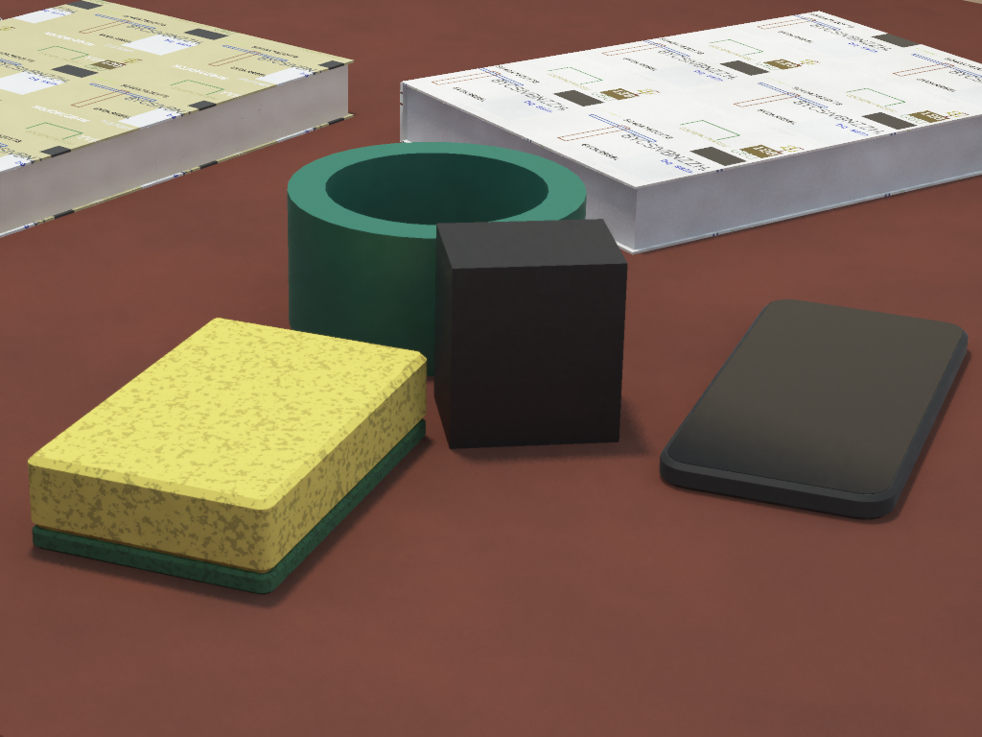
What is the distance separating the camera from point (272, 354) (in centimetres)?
70.3

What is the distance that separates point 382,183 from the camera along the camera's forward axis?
0.82m

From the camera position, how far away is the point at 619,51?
1032 mm

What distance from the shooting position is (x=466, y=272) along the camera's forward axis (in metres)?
0.69

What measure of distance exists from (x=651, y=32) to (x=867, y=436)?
50.0 cm

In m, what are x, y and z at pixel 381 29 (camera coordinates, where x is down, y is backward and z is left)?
(-0.170, -1.160, 0.055)

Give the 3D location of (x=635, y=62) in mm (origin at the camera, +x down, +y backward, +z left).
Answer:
(-134, -1015, -63)

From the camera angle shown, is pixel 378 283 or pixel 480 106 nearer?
pixel 378 283

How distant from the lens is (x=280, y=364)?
0.70 meters

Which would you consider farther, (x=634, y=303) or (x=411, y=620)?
(x=634, y=303)

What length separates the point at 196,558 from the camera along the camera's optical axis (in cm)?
62.6

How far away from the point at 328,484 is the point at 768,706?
144 mm

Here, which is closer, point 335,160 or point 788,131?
point 335,160

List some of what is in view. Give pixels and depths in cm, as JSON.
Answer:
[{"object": "phone", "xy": [818, 410], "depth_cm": 72.3}, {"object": "book", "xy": [722, 123], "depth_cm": 93.6}]

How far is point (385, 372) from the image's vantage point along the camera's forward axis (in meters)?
0.69

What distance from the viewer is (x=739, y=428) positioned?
709 mm

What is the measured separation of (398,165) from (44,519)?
234 millimetres

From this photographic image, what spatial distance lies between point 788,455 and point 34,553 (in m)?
0.22
